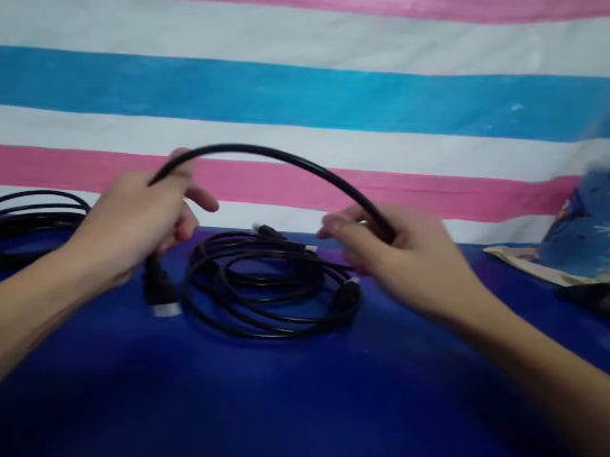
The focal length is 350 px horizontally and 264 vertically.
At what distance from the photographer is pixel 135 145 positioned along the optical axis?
1.359ft

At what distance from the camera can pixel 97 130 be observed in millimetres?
411

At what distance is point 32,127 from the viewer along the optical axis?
1.288 ft

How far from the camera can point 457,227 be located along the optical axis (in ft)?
1.738

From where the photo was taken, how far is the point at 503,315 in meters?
0.197

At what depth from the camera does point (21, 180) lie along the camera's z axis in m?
0.414

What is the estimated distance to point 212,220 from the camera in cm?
43.0

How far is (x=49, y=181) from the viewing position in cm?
41.9
